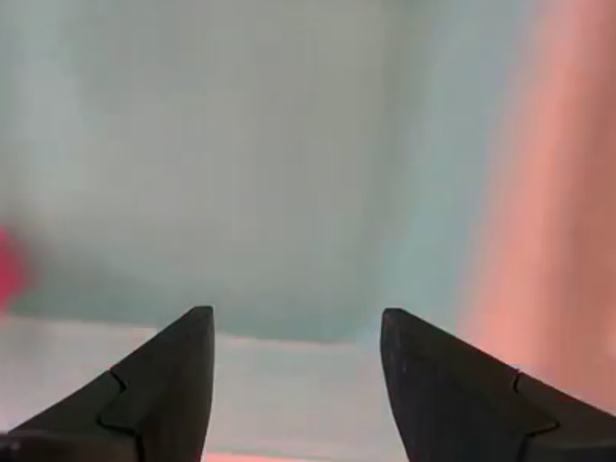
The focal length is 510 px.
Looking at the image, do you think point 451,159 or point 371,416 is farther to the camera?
point 371,416

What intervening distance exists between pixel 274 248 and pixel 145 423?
15.9cm

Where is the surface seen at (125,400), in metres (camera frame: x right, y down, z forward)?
(-0.024, 0.022, 0.063)

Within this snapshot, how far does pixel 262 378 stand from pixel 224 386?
18 mm

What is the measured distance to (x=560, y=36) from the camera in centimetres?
20.2

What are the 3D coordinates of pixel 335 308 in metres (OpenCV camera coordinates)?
(0.012, 0.035, 0.226)

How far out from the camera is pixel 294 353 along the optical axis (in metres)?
0.231

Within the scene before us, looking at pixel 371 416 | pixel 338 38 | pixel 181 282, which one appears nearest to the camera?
pixel 338 38

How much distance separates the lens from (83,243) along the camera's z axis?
0.209 m

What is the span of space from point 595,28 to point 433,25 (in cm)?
6.1

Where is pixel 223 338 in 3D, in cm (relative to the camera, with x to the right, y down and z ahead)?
(-3.9, 4.9, 22.6)

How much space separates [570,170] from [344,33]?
0.108 m

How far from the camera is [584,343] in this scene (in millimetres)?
239

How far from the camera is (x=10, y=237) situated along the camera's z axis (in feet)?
0.676

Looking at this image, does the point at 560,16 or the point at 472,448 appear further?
the point at 560,16

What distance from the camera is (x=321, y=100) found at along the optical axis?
0.662ft

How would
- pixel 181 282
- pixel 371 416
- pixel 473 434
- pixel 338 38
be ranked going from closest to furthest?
pixel 473 434
pixel 338 38
pixel 181 282
pixel 371 416

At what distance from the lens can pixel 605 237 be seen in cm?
22.6

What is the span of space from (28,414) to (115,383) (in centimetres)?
20.4

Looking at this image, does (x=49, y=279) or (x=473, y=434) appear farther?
(x=49, y=279)

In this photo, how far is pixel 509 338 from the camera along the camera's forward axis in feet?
0.775

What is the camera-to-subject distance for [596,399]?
24.8cm

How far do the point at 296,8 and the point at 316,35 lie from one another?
1.2 cm
